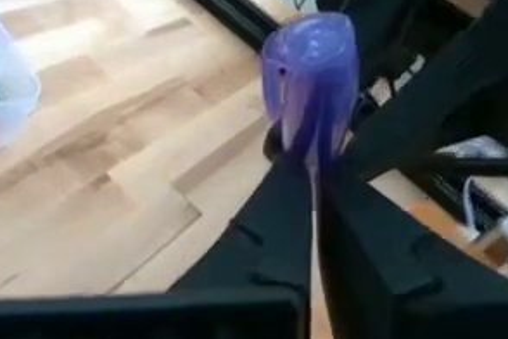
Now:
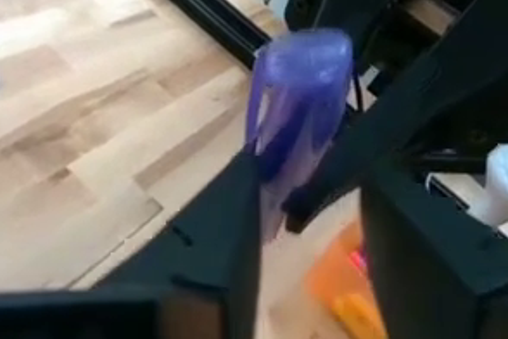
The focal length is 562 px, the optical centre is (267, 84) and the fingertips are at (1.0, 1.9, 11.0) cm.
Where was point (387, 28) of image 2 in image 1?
[421, 13]
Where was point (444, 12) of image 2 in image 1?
out of view
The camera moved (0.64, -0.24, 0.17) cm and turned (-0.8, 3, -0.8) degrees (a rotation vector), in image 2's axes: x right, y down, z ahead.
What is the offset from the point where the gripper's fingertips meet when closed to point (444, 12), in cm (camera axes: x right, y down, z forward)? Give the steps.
Match in image 1: out of view, so can't triangulate
Depth ≈ 16.5 cm
Right of the camera = (x - centre x) * depth / focal length = (444 - 267) * 16.5 / 562 = 5.2 cm
Down from the camera = (y - centre y) * depth / focal length = (12 - 84) * 16.5 / 562 = -2.1 cm
From the fingertips = (right, down, depth) - fingertips = (5.2, -2.1, 16.5) - (1.0, 1.9, 11.0) = (4.2, -4.0, 5.5) cm
Between the fingers? no
